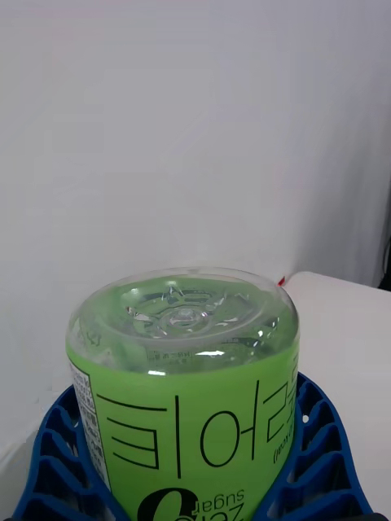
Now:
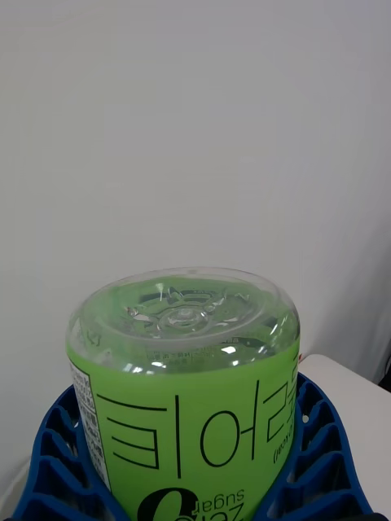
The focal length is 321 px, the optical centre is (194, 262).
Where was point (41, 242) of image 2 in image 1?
out of view
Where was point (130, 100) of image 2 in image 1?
out of view
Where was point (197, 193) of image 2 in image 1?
[80, 129]
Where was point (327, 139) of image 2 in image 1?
[228, 25]
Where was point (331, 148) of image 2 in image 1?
[238, 35]
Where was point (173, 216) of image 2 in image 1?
[59, 163]
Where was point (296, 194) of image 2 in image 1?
[212, 101]
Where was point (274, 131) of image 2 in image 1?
[156, 30]
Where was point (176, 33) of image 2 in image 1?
out of view
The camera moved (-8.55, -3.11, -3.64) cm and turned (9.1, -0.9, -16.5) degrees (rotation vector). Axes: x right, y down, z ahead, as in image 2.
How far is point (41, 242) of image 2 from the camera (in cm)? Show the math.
Same point in image 1: out of view, so can't triangulate
Depth ≈ 29.5 cm
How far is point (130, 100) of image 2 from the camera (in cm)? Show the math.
Same point in image 1: out of view, so can't triangulate
Depth ≈ 31.3 cm
